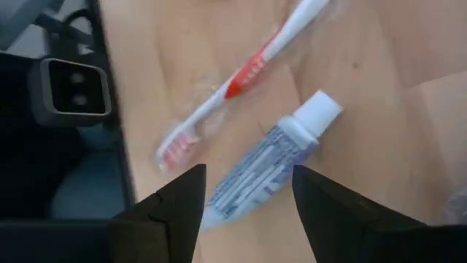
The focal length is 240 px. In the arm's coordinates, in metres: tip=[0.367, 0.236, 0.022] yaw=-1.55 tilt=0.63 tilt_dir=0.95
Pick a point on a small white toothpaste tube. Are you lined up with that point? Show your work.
Small white toothpaste tube: at (257, 178)
Where the gripper would land if lowered straight down: (263, 169)
Gap right in the picture ≈ -0.003 m
Gap up in the picture ≈ -0.005 m
Picture right, in the arm's axes = (cos(yaw), sin(yaw)) = (cos(-1.55), sin(-1.55)) = (0.021, -1.000)
Picture up, in the arm's axes = (-sin(yaw), cos(yaw)) = (1.000, 0.021)
Move = gap right * picture right + gap up * picture up = -0.003 * (0.021, -1.000) + (-0.005) * (1.000, 0.021) = (-0.005, 0.003) m
New position = tip + move = (0.367, 0.236) + (-0.005, 0.003) = (0.362, 0.239) m
Distance to move = sqrt((-0.005)^2 + 0.003^2) = 0.006 m
Lined up (within 0.02 m)? 0.006 < 0.02, so yes
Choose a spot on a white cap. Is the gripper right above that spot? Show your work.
White cap: at (315, 115)
Where the gripper would land if lowered straight down: (263, 169)
Gap right in the picture ≈ 0.024 m
Gap up in the picture ≈ 0.027 m
Picture right, in the arm's axes = (cos(yaw), sin(yaw)) = (cos(-1.55), sin(-1.55)) = (0.021, -1.000)
Picture up, in the arm's axes = (-sin(yaw), cos(yaw)) = (1.000, 0.021)
Move = gap right * picture right + gap up * picture up = 0.024 * (0.021, -1.000) + 0.027 * (1.000, 0.021) = (0.028, -0.023) m
New position = tip + move = (0.367, 0.236) + (0.028, -0.023) = (0.395, 0.213) m
Distance to move = sqrt(0.028^2 + (-0.023)^2) = 0.036 m
Lined up (within 0.02 m)? 0.036 >= 0.02, so no
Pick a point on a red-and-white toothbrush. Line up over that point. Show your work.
Red-and-white toothbrush: at (176, 150)
Where the gripper would land if lowered straight down: (263, 169)
Gap right in the picture ≈ -0.076 m
Gap up in the picture ≈ 0.006 m
Picture right, in the arm's axes = (cos(yaw), sin(yaw)) = (cos(-1.55), sin(-1.55)) = (0.021, -1.000)
Picture up, in the arm's axes = (-sin(yaw), cos(yaw)) = (1.000, 0.021)
Move = gap right * picture right + gap up * picture up = -0.076 * (0.021, -1.000) + 0.006 * (1.000, 0.021) = (0.004, 0.076) m
New position = tip + move = (0.367, 0.236) + (0.004, 0.076) = (0.371, 0.312) m
Distance to move = sqrt(0.004^2 + 0.076^2) = 0.076 m
Already lined up (within 0.02 m)? 0.076 >= 0.02, so no
